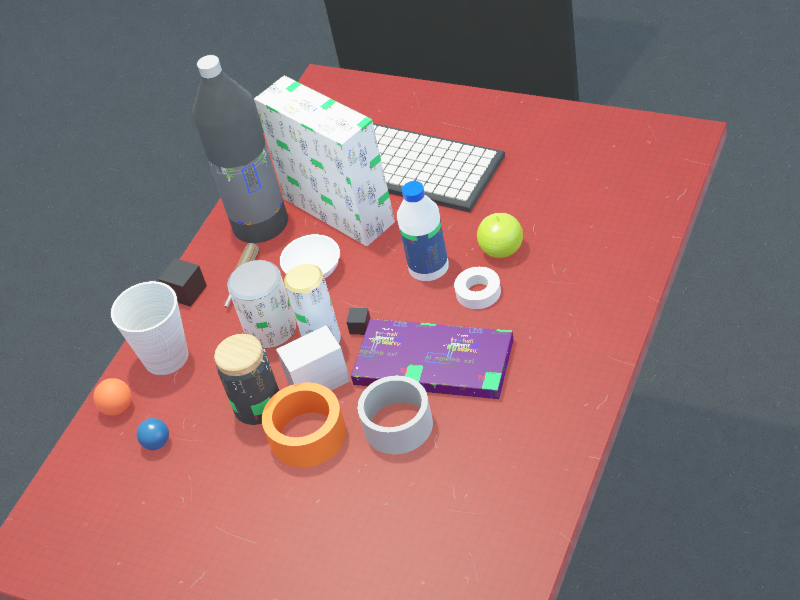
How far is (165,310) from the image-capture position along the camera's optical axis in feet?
6.29

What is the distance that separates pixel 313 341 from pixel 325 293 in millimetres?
66

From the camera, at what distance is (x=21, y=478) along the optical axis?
296.7 cm

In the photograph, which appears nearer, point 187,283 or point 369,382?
point 369,382

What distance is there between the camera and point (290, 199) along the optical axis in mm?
2107

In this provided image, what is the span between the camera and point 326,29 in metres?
3.89

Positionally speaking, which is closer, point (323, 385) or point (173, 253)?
point (323, 385)

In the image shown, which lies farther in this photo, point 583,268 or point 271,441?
point 583,268

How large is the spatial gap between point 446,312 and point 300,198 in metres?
0.32

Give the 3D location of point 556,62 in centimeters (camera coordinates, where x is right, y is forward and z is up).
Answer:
(37.1, 324.1, 56.3)

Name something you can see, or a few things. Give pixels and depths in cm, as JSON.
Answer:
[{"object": "block", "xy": [314, 360], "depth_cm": 179.6}]

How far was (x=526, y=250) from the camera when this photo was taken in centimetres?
196.9

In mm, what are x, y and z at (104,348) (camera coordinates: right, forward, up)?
(-689, 3188, -113)

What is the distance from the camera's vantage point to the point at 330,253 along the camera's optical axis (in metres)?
2.01

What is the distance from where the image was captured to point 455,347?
1.84 metres

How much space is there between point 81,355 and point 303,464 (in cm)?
154.8

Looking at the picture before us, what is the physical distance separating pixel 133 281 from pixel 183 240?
16.6 centimetres

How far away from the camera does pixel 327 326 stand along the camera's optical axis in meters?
1.86
